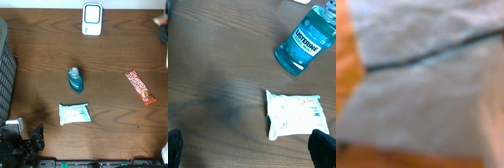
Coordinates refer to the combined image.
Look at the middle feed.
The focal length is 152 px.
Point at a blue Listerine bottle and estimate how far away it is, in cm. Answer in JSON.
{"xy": [310, 40], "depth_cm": 26.4}
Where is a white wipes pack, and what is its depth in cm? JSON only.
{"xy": [296, 115], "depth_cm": 27.1}
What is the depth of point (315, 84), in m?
0.351
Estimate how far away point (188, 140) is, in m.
0.228
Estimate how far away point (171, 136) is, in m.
0.087
